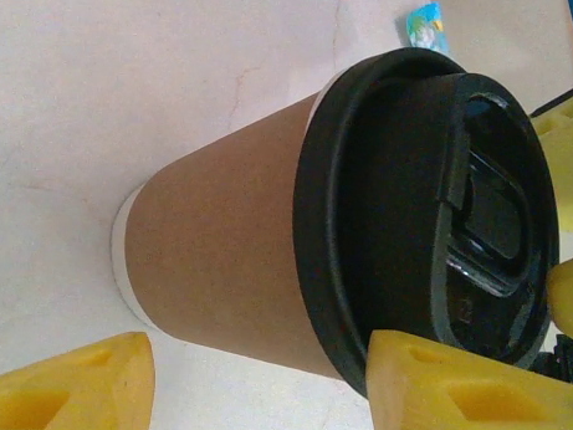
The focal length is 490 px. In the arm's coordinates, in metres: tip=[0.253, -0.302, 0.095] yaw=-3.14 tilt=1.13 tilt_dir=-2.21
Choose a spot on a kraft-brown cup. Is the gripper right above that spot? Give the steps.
Kraft-brown cup: at (226, 250)
Spot straight below the gripper: (43, 358)
Gap right in the image ≈ 0.010 m
Gap up in the image ≈ 0.024 m
Image right, in the arm's axes = (cos(yaw), sin(yaw)) = (cos(-3.14), sin(-3.14)) = (-1.000, -0.002)
Image up, in the arm's axes = (-sin(yaw), cos(yaw)) = (0.002, -1.000)
Move = gap right * image right + gap up * image up = 0.010 * (-1.000, -0.002) + 0.024 * (0.002, -1.000) = (-0.010, -0.024) m
Target = tip + move = (0.253, -0.302) + (-0.010, -0.024) = (0.243, -0.326) m
Distance to move = sqrt((-0.010)^2 + (-0.024)^2) = 0.026 m
Lined up (within 0.02 m)? 0.026 >= 0.02, so no
